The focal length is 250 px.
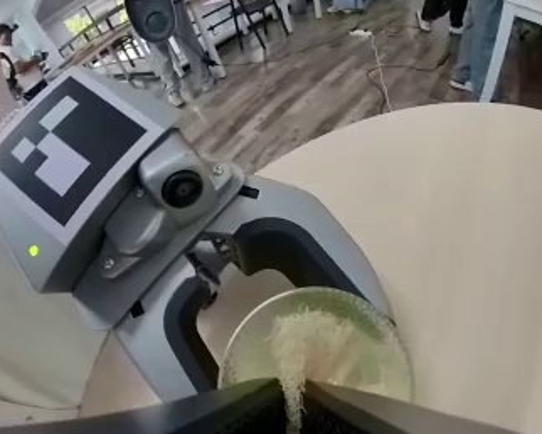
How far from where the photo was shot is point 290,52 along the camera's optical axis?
6.910 feet

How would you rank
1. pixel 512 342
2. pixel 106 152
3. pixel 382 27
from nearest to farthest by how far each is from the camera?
pixel 106 152
pixel 512 342
pixel 382 27

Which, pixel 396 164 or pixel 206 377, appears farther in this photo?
pixel 396 164

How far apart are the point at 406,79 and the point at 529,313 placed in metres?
1.826

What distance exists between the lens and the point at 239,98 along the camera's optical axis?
6.041 ft

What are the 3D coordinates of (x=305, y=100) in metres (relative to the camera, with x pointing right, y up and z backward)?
(0.212, 0.765, -1.599)

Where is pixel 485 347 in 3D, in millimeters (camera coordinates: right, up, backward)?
(147, -86, -125)

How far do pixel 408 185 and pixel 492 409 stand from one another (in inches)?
7.64

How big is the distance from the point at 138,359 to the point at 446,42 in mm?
2709

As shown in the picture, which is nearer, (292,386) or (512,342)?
(292,386)

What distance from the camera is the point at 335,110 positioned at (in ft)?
4.786

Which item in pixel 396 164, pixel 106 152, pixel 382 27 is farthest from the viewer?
pixel 382 27

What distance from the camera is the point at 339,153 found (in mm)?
264

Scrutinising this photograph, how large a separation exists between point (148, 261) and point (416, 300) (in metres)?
0.172

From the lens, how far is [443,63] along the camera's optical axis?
1527 mm

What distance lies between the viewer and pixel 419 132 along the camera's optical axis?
10.02 inches

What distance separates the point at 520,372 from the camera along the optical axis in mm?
106

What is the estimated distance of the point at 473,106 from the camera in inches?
10.22

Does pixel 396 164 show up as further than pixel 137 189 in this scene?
Yes

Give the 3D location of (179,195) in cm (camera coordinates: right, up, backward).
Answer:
(-3.7, 0.9, -10.1)

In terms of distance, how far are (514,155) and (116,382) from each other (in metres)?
0.458

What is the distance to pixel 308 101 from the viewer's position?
1579mm

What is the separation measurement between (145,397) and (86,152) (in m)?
0.194
